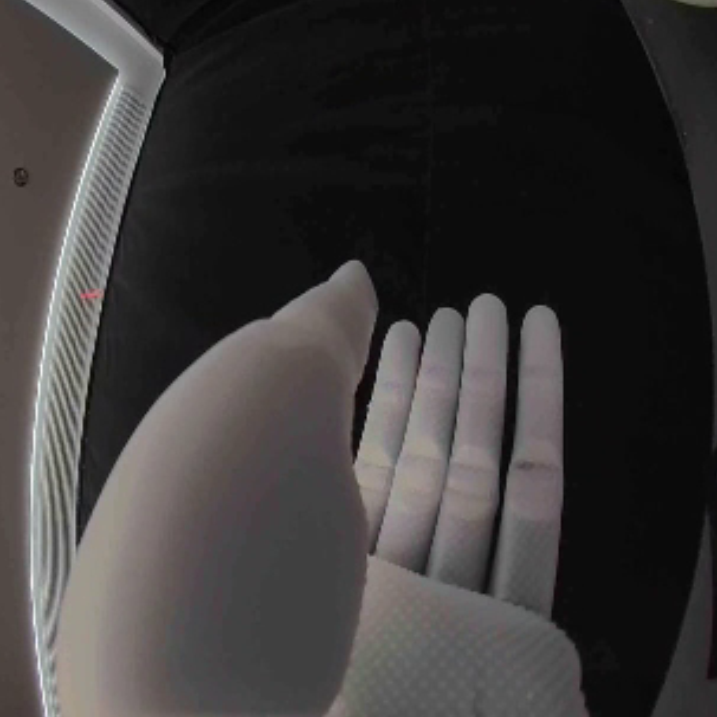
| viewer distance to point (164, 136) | 117.2 cm. |
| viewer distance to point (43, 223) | 88.2 cm. |
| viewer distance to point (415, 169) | 67.6 cm. |
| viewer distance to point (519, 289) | 56.4 cm. |
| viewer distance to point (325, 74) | 82.1 cm. |
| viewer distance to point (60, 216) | 94.7 cm. |
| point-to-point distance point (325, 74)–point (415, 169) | 42.1 cm. |
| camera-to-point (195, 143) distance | 103.6 cm. |
